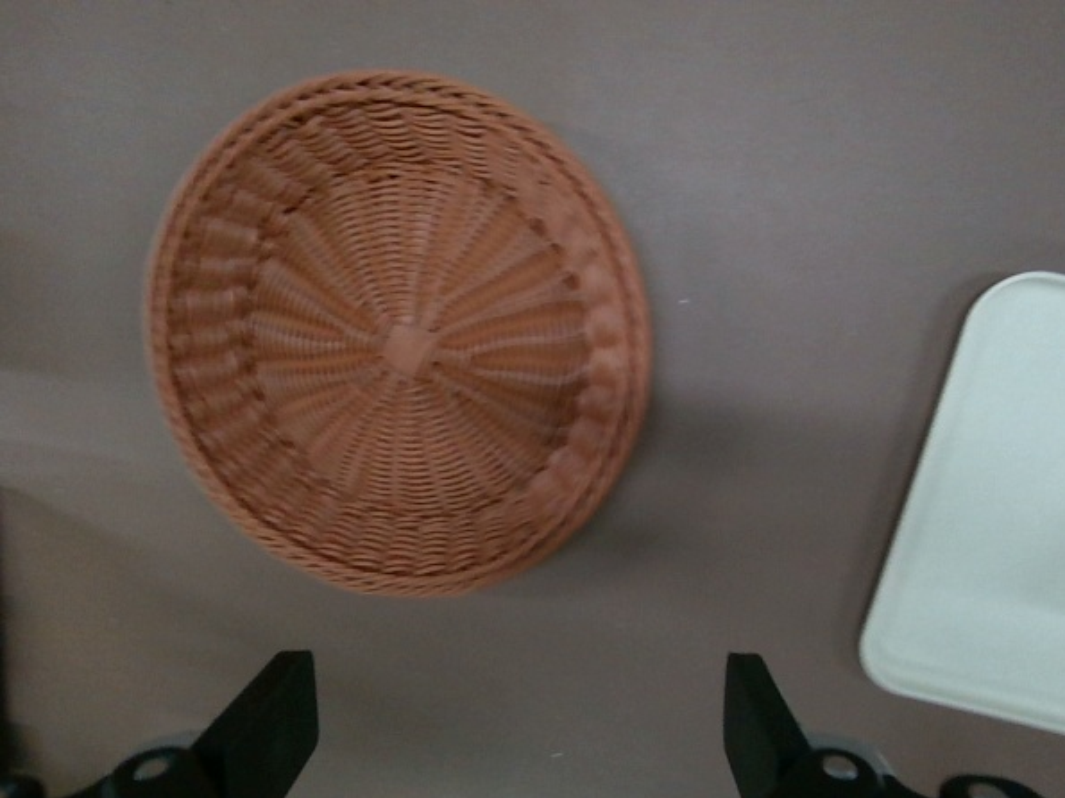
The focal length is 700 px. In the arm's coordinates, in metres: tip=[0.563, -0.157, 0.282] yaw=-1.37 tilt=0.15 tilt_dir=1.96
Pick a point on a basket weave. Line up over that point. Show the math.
Basket weave: at (400, 314)
Spot straight below the gripper: (614, 450)
Gap right in the image ≈ -0.134 m
Gap up in the image ≈ 0.077 m
Image right, in the arm's axes = (cos(yaw), sin(yaw)) = (cos(-1.37), sin(-1.37)) = (0.199, -0.980)
Image up, in the arm's axes = (-sin(yaw), cos(yaw)) = (0.980, 0.199)
Move = gap right × image right + gap up × image up = -0.134 × (0.199, -0.980) + 0.077 × (0.980, 0.199) = (0.049, 0.147) m
Goal = tip + move = (0.563, -0.157) + (0.049, 0.147) = (0.612, -0.010) m
Distance to move = √(0.049² + 0.147²) = 0.155 m
Lined up before the move (within 0.02 m)? 0.155 ≥ 0.02, so no
